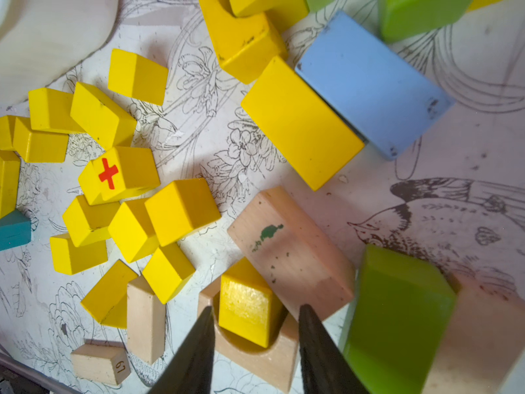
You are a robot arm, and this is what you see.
Which one is less far from the gripper tips: the yellow block at (302, 126) or the red cross at (109, 170)?
A: the yellow block
B: the red cross

A

tcp to the green block at (409, 18) along the approach axis, how far
A: 2.2 centimetres
B: 4.3 centimetres

B

sideways move needed to align with the green block at (409, 18)?
A: right: 5.9 centimetres
B: left: 5.9 centimetres

A

